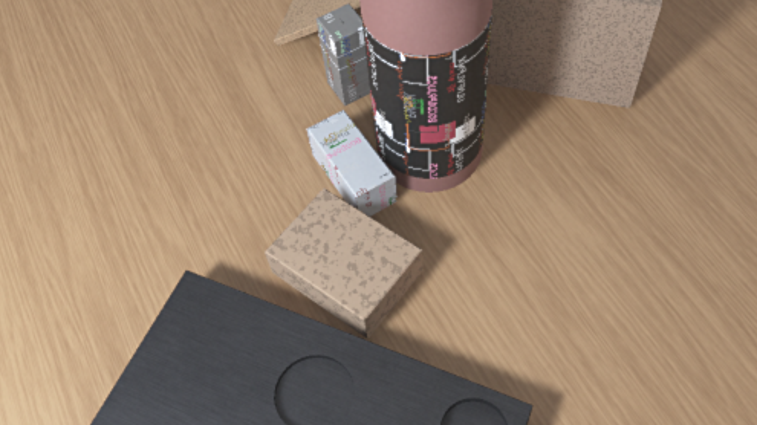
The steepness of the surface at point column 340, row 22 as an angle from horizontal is 0°.
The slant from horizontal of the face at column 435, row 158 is 90°.
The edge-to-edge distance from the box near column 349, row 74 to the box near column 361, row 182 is 2.4 centimeters.
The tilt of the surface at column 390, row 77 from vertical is 0°.
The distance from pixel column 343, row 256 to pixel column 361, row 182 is 4.7 centimeters.
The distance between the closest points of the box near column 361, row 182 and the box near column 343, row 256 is 0.4 centimeters.
